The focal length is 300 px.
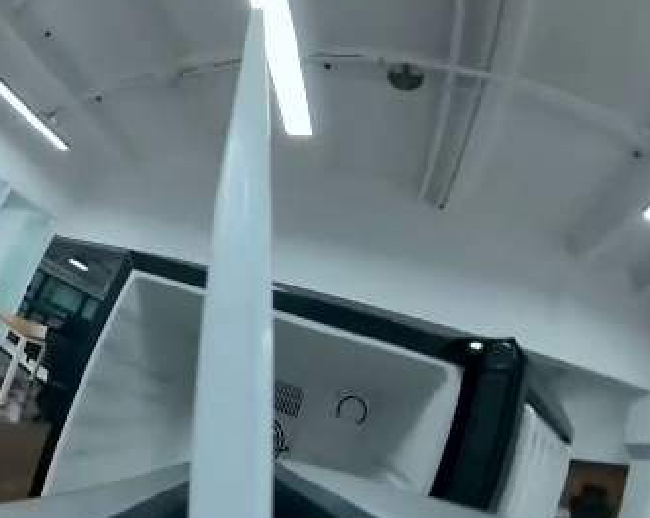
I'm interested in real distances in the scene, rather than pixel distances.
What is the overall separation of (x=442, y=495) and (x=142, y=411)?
15.39 inches

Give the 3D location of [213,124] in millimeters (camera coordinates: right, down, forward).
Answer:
(-1210, -1601, 3213)

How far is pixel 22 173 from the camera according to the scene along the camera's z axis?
9.069 ft

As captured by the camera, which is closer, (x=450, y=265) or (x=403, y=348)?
(x=403, y=348)

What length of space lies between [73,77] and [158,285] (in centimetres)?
423.4

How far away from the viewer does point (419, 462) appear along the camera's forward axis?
0.751 ft

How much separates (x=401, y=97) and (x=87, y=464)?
115.33 inches

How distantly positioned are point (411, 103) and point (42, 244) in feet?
16.57

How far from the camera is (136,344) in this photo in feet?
1.03

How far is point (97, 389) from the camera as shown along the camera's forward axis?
25.1 centimetres

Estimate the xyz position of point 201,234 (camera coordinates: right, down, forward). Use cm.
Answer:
(-142.0, -32.5, 328.4)

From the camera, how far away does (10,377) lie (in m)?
1.51

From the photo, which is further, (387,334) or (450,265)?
(450,265)

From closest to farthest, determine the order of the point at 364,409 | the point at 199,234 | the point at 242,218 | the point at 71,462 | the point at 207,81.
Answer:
the point at 242,218 → the point at 71,462 → the point at 364,409 → the point at 207,81 → the point at 199,234

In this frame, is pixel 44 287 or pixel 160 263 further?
pixel 44 287

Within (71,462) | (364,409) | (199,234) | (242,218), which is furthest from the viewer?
(199,234)

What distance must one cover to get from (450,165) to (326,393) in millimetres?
2794

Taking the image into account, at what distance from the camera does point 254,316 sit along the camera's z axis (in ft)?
0.23

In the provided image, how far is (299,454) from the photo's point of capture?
0.38 m

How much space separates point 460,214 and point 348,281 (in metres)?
1.38

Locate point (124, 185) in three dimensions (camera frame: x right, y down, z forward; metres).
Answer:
(-2.849, -1.218, 3.748)

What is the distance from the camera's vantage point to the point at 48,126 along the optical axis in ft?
7.95

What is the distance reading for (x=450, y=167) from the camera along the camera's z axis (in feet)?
9.05
